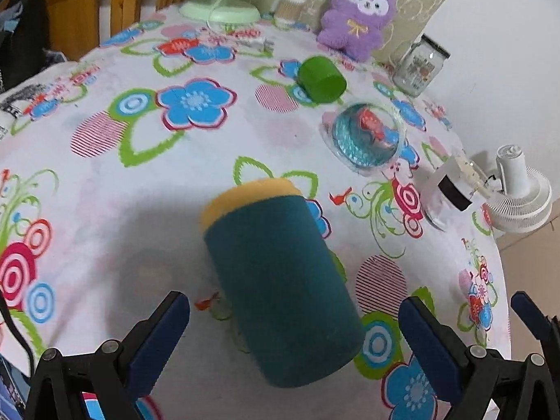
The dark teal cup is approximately 6 centimetres in width.
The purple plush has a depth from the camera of 38 centimetres.
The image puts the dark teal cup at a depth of 11 centimetres.
